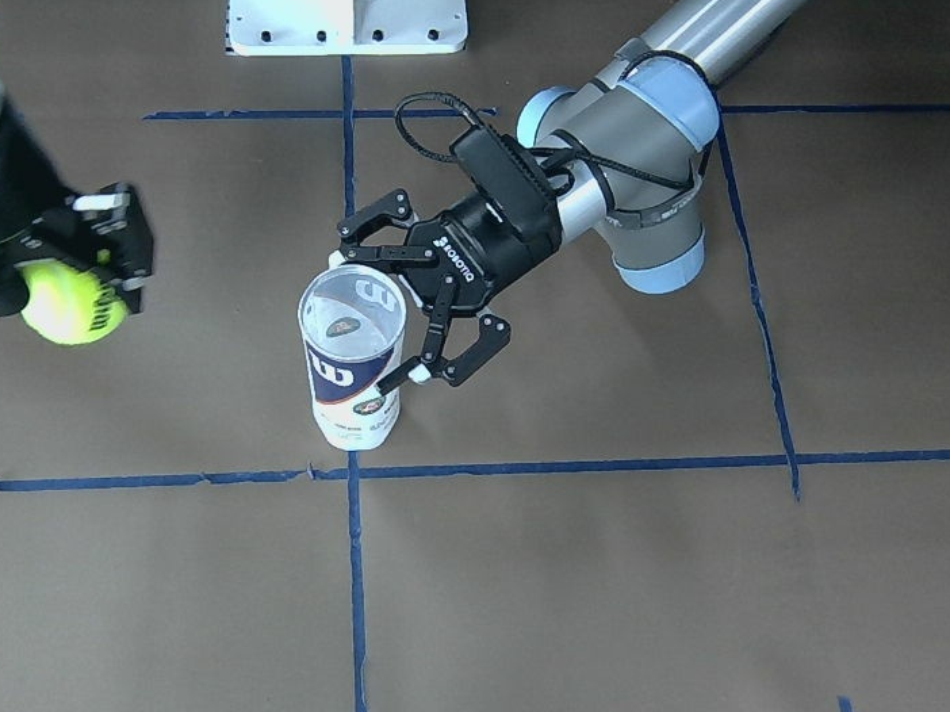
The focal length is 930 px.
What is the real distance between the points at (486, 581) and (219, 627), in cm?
22.7
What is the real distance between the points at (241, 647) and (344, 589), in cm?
9.6
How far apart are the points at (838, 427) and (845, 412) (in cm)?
1.6
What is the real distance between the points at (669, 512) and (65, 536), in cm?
52.8
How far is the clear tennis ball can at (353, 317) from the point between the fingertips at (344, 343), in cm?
6.8
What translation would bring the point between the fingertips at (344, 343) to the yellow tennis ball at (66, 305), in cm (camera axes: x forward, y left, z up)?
-12.2, 15.9, 2.1
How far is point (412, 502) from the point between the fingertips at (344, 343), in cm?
19.6
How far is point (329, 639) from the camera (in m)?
0.78
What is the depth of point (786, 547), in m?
0.83
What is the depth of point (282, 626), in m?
0.78
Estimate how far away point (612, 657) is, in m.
0.78
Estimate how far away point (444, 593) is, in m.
0.80
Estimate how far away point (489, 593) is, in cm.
79.4
